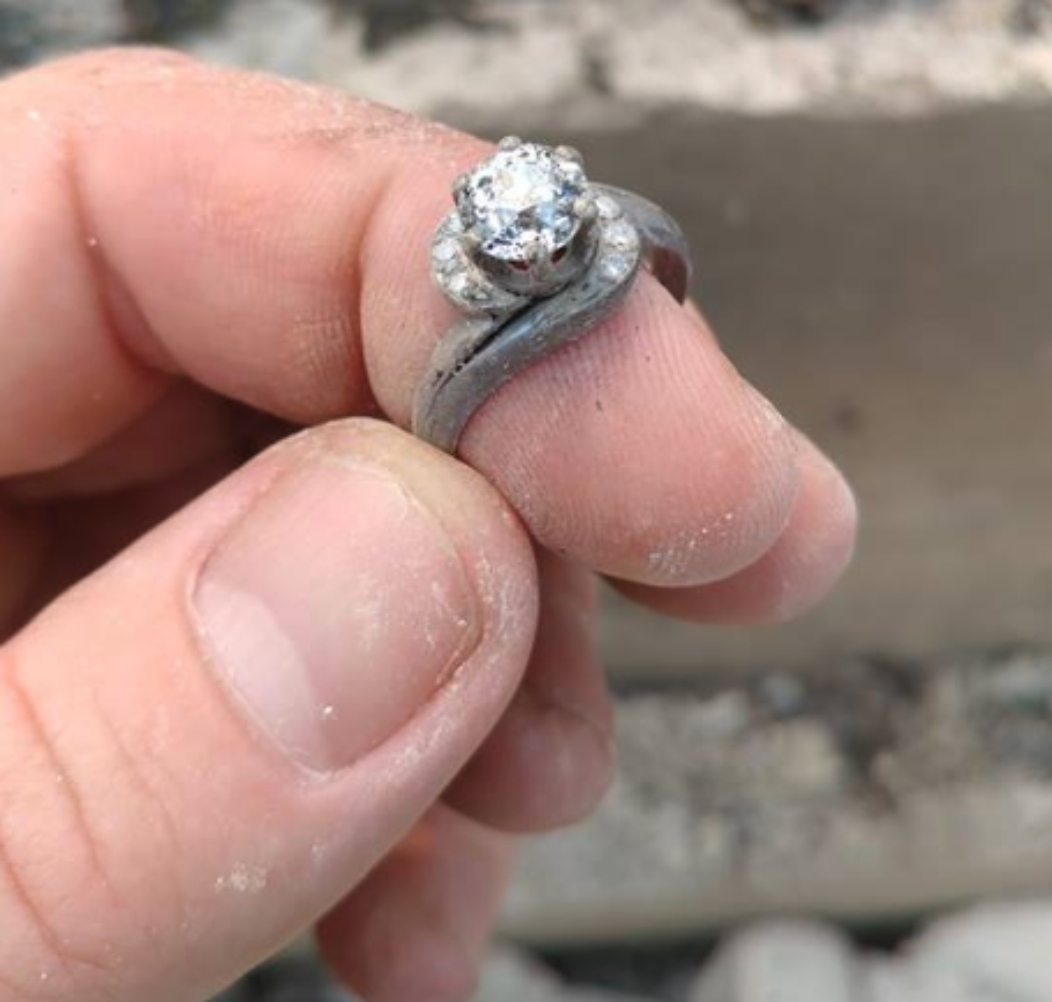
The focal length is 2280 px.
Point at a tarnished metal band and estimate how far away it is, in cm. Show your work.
Pixel: (542, 322)
Edges: (415, 417), (678, 225)
Apparent size = sqrt((678 - 415)^2 + (417 - 225)^2) = 326 px
Real size ≈ 1.8 cm
Distance from the camera = focal length * real size / apparent size = 2280 * 1.8 / 326 = 12.6 cm
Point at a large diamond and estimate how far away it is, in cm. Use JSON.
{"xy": [523, 202], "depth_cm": 12.1}
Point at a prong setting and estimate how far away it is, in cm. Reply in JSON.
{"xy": [526, 230], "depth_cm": 12.0}
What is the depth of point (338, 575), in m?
0.126
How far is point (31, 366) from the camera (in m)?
0.154
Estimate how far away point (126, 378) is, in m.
0.162
